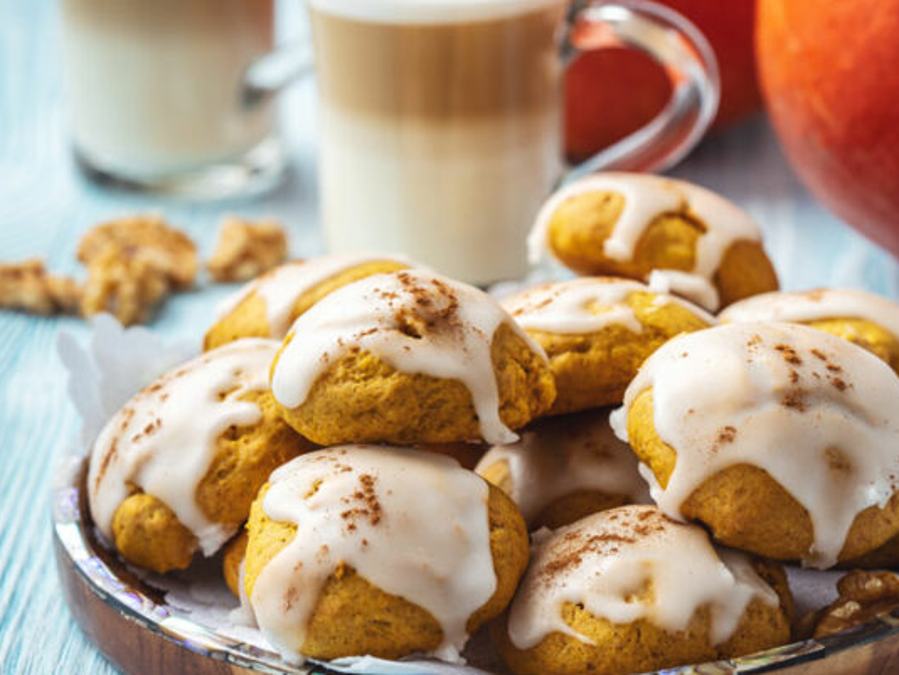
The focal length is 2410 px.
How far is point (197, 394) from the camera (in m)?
0.497
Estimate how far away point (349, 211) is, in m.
0.664
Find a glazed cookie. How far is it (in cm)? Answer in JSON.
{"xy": [781, 440], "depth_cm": 46.5}
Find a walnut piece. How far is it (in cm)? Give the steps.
Pixel: (142, 249)
Endpoints: (81, 238), (196, 261)
Span in the image = sqrt((196 - 81)^2 + (261 - 238)^2) = 117 px
Physical span ≈ 3.4 cm
Depth = focal length * physical span / span in the image = 2410 * 3.4 / 117 = 70.0 cm
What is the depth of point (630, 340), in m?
0.501
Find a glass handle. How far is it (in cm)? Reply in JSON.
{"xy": [675, 64], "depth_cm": 65.8}
